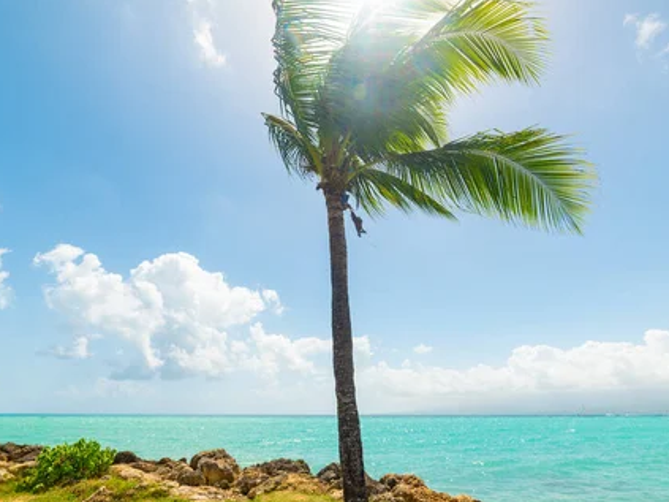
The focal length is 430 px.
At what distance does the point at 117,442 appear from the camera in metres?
63.5

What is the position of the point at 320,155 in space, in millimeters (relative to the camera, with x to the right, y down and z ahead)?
(-240, -1659, 7495)

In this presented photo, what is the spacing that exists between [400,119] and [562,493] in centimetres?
2678

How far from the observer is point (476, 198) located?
7.54 meters

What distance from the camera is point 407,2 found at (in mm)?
6868

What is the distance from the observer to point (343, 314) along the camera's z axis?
6534 millimetres

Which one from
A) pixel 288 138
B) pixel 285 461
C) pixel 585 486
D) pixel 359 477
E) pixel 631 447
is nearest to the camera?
pixel 359 477

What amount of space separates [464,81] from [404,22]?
1.37 meters

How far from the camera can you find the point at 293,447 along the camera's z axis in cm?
5803

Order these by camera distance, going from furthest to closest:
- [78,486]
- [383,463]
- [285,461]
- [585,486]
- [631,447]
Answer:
[631,447] → [383,463] → [585,486] → [285,461] → [78,486]

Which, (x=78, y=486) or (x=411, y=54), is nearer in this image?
(x=411, y=54)

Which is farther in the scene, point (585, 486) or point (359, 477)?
point (585, 486)

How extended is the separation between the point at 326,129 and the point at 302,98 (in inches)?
30.1

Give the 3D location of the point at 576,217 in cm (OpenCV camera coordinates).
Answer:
(399, -55, 700)

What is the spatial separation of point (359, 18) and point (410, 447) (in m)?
60.9

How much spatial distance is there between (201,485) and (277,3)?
16.9 meters

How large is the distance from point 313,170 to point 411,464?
37957 mm

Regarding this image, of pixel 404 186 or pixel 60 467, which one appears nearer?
pixel 404 186

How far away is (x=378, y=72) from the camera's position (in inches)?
267

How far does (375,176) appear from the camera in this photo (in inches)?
325

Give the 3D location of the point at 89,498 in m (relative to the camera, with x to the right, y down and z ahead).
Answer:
(-7.36, 7.41, 12.67)

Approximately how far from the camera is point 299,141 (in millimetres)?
7712

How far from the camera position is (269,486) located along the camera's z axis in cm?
1422
